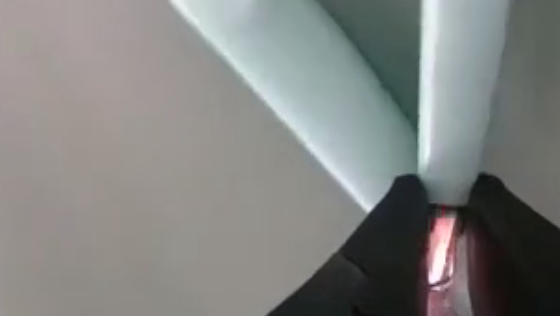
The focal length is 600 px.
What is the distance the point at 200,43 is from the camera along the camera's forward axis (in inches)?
5.10

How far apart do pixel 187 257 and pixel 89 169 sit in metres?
0.031

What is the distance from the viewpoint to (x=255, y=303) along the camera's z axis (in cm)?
15.8

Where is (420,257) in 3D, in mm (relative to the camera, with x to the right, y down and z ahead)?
(17, 12, 73)

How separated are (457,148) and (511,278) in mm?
25

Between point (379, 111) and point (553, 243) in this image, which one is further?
point (379, 111)

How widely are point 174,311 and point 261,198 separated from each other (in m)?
0.042

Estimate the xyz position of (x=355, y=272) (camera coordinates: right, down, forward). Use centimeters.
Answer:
(0.9, 1.3, 7.0)

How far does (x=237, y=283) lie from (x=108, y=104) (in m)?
0.053

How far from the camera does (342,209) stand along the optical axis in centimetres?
14.1

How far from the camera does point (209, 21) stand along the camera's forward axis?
114mm

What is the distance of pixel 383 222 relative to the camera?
0.274 ft

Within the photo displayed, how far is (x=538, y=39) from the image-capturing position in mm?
113

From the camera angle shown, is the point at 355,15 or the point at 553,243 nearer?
the point at 553,243

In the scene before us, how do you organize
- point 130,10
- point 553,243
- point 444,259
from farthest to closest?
point 130,10
point 444,259
point 553,243

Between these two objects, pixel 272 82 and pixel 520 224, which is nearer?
pixel 520 224

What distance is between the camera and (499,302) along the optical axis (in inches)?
2.89

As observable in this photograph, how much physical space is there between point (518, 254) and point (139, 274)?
0.111 metres

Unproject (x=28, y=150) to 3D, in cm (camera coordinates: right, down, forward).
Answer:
(-5.7, -0.2, 15.0)

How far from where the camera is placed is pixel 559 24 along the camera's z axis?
111mm

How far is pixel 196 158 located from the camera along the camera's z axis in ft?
0.468

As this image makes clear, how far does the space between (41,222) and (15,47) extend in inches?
1.74

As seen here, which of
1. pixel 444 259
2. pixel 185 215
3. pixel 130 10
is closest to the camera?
pixel 444 259
